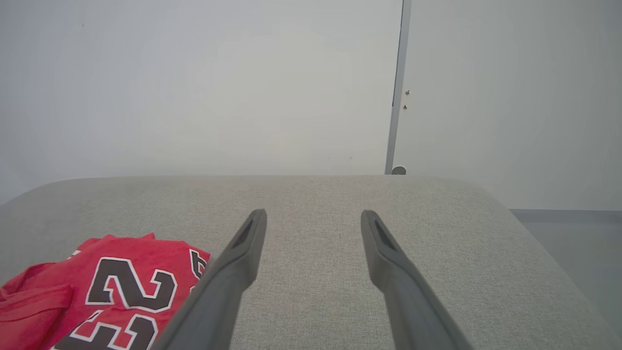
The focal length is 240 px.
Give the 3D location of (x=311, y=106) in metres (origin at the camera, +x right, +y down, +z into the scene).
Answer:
(0.005, -0.184, 0.648)

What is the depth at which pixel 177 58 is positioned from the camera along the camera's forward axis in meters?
0.605

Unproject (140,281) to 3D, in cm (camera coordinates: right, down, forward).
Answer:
(-16.2, 10.2, 22.6)

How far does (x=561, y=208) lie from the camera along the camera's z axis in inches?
31.52

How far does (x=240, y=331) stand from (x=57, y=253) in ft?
1.056

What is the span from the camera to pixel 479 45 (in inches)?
23.39

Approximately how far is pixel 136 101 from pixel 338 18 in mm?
585

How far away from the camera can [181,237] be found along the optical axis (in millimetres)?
349

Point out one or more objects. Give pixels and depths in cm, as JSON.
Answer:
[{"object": "garment", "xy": [107, 291], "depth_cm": 21.7}]

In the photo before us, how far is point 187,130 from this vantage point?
69.8cm

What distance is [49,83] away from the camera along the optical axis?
0.649m

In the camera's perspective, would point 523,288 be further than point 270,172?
No

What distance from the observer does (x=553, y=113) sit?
0.657m

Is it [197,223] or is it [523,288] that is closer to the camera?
[523,288]

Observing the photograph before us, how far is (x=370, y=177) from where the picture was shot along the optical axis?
0.491m

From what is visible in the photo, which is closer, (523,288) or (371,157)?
(523,288)

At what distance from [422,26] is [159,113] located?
73.8 centimetres

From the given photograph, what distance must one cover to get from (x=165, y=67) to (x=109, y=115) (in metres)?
0.246
